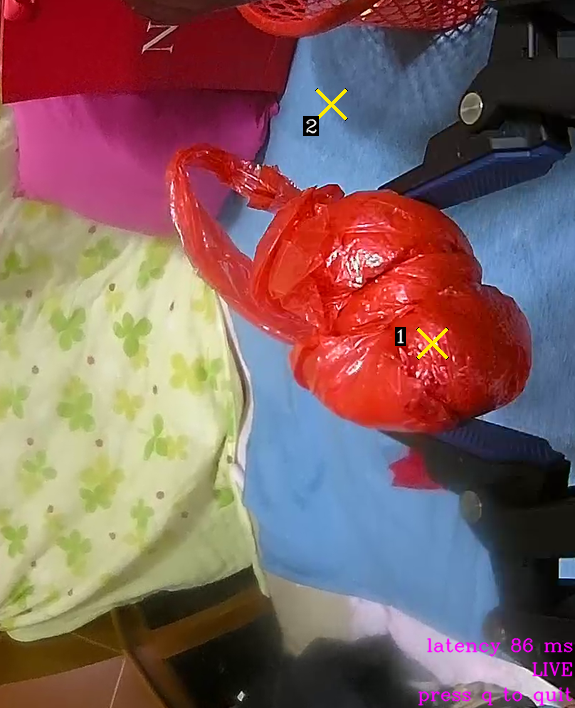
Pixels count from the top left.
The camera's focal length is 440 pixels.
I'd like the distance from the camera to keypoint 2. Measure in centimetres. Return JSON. {"value_cm": 41}
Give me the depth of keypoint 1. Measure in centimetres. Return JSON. {"value_cm": 8}
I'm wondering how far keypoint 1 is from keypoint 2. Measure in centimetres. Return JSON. {"value_cm": 42}
